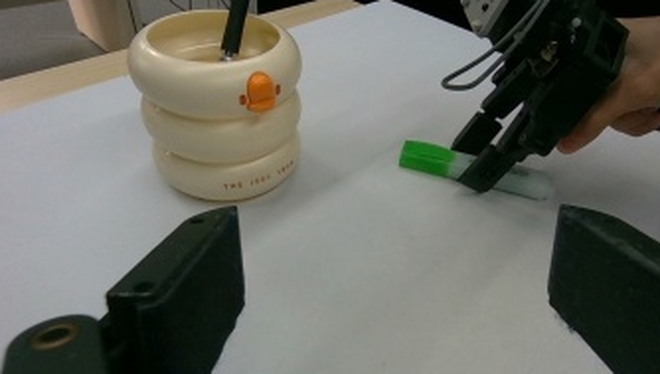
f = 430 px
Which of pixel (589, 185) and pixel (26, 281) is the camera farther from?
pixel (589, 185)
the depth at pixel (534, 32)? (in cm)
24.4
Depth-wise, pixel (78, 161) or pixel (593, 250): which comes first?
pixel (593, 250)
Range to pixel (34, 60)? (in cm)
181.3
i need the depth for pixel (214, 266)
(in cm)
8.5
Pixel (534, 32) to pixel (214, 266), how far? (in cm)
23.8
